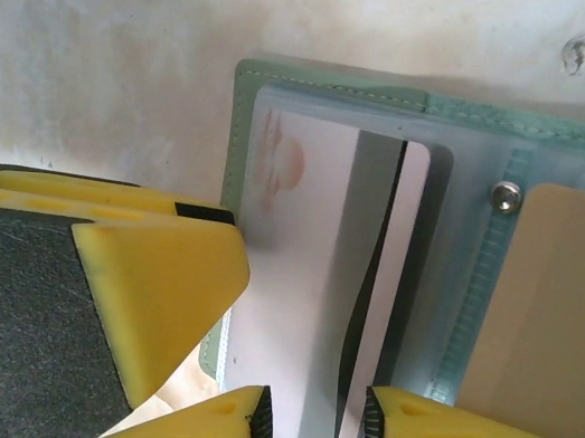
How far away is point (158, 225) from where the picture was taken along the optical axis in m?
0.09

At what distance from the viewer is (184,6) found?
0.14 m

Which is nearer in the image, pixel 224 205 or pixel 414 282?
pixel 414 282

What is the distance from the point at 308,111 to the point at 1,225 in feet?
0.22

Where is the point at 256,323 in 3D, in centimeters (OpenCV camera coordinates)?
(-1.0, 3.1, 12.9)

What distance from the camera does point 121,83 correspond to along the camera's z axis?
0.576ft

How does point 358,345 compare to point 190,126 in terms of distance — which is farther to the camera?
point 190,126

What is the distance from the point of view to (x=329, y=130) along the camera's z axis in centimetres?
10.2

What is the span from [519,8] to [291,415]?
111 millimetres

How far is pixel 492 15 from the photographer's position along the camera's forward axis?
0.280 feet

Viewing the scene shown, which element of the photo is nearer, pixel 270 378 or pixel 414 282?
pixel 414 282

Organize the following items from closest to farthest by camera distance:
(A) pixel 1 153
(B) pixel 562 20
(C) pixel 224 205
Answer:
(B) pixel 562 20
(C) pixel 224 205
(A) pixel 1 153

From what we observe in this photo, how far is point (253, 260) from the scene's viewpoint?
0.13 metres

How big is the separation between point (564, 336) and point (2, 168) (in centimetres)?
13.7

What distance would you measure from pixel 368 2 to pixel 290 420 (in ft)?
0.36

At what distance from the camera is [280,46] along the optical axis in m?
0.12

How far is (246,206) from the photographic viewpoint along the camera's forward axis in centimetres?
12.6

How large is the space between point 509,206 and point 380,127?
0.099 feet

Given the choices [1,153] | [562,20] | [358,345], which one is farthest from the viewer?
[1,153]

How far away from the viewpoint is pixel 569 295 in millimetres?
68

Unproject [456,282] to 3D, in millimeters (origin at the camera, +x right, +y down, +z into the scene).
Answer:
(34, 13, 88)

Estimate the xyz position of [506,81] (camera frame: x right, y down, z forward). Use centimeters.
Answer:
(4.2, -2.7, 8.5)

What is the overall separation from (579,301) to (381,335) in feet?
0.13
